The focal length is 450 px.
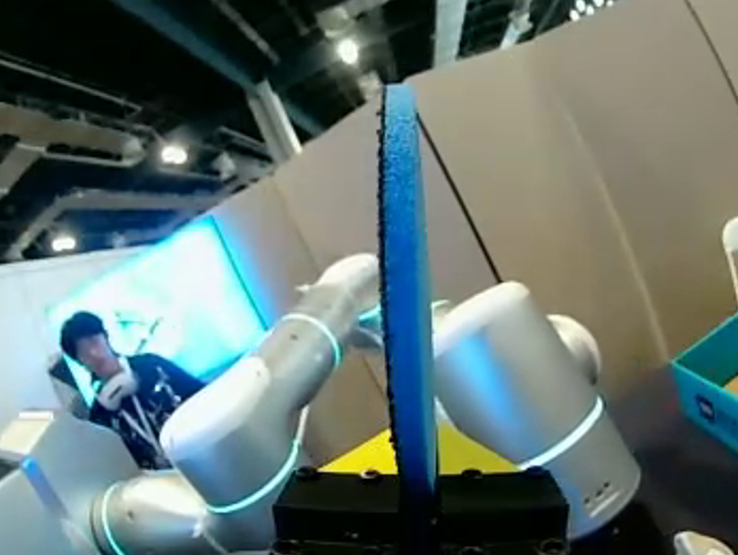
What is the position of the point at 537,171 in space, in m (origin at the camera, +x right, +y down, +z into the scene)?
(0.691, -0.442, 1.727)

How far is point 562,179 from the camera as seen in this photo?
174.5cm

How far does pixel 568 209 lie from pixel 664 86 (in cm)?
74.6

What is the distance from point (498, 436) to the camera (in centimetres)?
26.8

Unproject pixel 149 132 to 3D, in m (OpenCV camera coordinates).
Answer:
(-2.988, -1.880, 5.285)

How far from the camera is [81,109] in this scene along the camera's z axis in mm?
4451

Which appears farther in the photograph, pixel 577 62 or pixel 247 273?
pixel 247 273

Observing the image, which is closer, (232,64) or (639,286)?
(639,286)

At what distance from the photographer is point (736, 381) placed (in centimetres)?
69.5

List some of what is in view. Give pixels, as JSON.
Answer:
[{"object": "insole", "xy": [398, 379]}]

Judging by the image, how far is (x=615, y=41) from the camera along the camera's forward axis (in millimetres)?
1557

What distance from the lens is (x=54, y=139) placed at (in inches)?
166.74

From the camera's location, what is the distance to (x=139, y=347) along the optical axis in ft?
6.409

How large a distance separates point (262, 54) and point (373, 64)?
5.556 feet

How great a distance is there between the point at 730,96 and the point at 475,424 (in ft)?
6.870

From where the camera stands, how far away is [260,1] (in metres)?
4.508

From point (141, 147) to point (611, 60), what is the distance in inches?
219.06

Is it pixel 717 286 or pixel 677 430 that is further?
pixel 717 286
